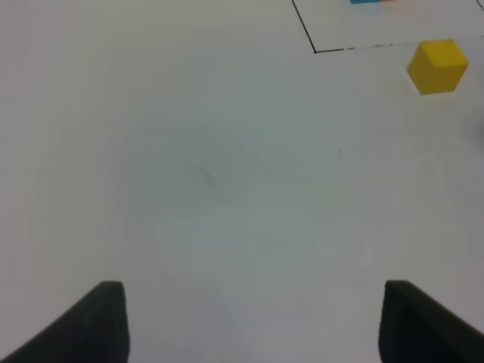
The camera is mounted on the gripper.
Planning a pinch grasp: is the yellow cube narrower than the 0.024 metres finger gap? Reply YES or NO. NO
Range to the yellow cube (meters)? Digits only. 0.450
